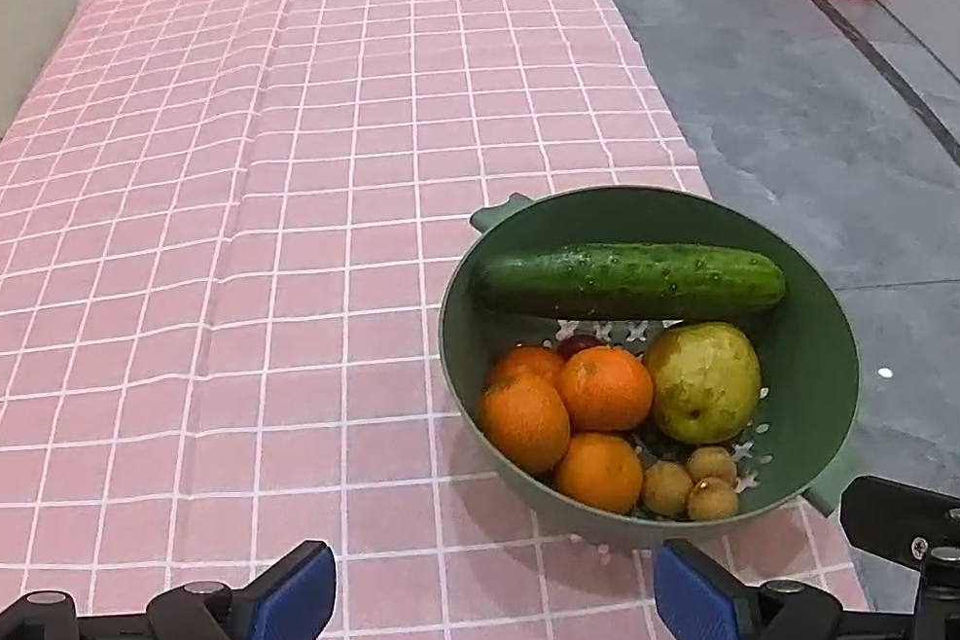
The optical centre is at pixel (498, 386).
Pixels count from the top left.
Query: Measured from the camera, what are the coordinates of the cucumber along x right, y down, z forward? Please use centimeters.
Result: (3.7, -4.8, 33.8)
